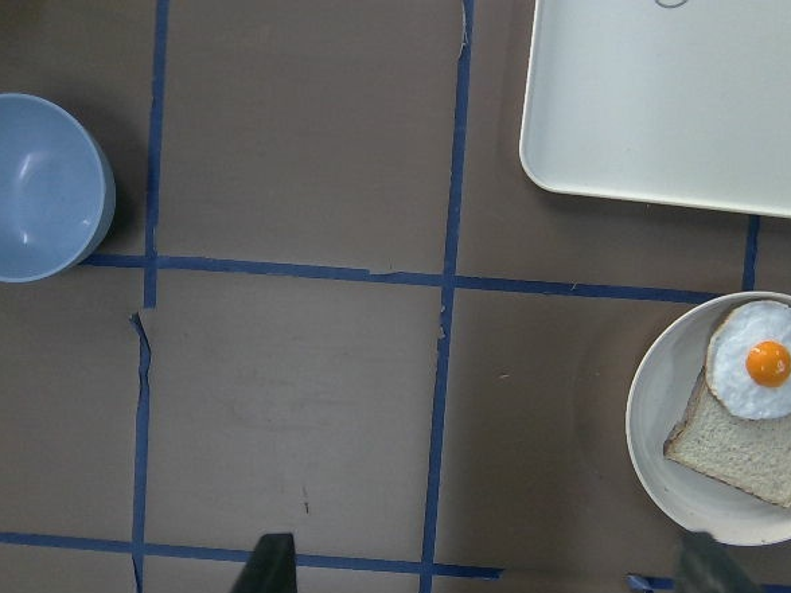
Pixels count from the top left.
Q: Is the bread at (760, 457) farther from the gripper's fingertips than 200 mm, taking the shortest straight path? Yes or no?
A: Yes.
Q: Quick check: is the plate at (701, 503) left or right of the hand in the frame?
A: Right.
